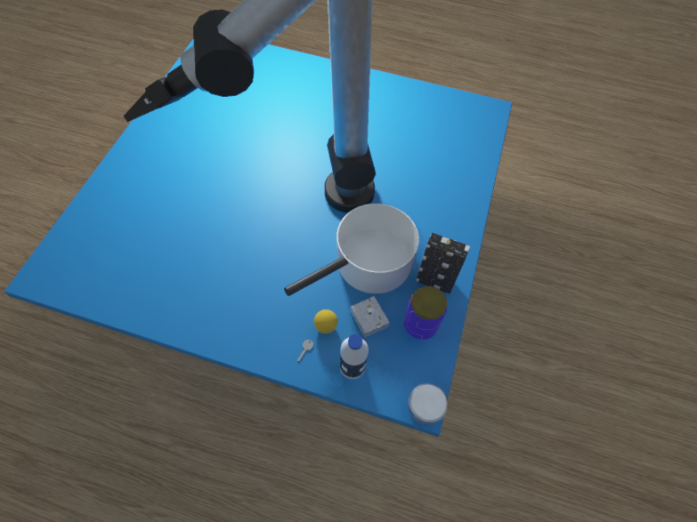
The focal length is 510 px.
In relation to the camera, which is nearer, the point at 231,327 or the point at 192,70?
the point at 192,70

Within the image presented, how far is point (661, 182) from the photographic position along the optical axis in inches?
98.21

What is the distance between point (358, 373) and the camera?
113.6 centimetres

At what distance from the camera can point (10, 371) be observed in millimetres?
1932

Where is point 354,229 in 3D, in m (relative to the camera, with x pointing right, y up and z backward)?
(0.017, 0.082, -1.347)

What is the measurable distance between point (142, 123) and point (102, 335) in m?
0.92

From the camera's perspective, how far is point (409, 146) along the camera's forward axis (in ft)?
5.05

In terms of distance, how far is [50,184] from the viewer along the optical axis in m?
2.38

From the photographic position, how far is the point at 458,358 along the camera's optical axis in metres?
2.01

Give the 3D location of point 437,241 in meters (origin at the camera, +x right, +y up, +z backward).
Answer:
(0.203, 0.044, -1.155)

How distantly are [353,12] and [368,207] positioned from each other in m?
0.49

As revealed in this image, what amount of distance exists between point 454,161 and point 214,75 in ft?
2.63

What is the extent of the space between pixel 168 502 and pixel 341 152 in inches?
52.16

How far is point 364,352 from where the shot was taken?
1070mm

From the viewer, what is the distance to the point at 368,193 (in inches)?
55.07

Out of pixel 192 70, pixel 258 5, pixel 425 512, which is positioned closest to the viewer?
pixel 258 5

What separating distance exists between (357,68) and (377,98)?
636 millimetres

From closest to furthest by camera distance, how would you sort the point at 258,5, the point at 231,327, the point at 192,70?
1. the point at 258,5
2. the point at 192,70
3. the point at 231,327

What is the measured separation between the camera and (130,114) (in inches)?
41.67

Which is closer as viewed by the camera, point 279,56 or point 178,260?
point 178,260

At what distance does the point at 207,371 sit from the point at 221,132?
926 mm

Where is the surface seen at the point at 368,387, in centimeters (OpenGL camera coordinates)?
(4.5, -28.9, -116.1)

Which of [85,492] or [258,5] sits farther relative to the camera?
[85,492]
